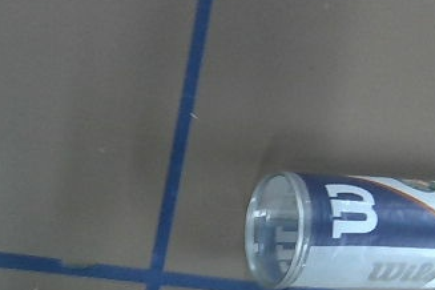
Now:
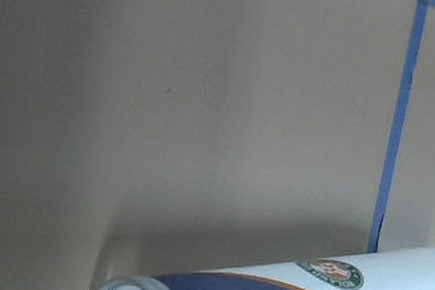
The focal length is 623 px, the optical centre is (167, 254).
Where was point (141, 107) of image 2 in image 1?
[292, 77]
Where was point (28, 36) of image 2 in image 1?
[226, 35]
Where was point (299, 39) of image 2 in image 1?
[409, 35]
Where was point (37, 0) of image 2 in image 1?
[232, 15]
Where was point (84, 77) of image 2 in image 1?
[257, 58]
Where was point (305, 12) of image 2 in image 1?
[413, 17]
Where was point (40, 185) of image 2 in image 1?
[227, 120]
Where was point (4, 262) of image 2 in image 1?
[204, 163]
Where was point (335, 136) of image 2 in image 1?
out of view
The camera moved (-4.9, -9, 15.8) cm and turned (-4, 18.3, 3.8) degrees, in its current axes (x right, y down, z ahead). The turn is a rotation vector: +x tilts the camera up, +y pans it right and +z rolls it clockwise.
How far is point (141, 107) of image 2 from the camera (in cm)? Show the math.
In image 1: (292, 77)
Lens distortion: small
Without the rotation = (292, 77) rotated by (4, -18.3, -3.8) degrees = (78, 29)
Disparity in y = 29 − 107 = -78 px
Pixels from centre = 29 − 254 = -225 px
Depth = (focal length × move down − pixels from centre × move ahead) ÷ disparity = (623 × (-9) − (-225) × 15.8) ÷ (-78) = (-5607 − (-3555)) ÷ (-78) = -2052 ÷ (-78) = 26.3 cm
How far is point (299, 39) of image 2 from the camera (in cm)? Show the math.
In image 1: (409, 35)
Lens distortion: small
Without the rotation = (409, 35) rotated by (4, -18.3, -3.8) degrees = (187, -8)
Disparity in x = 187 − 299 = -112 px
Pixels from centre = 187 − 167 = 20 px
Depth = (focal length × move right − pixels from centre × move ahead) ÷ disparity = (623 × (-4.9) − 20 × 15.8) ÷ (-112) = (-3052.7 − 316) ÷ (-112) = -3368.7 ÷ (-112) = 30.1 cm
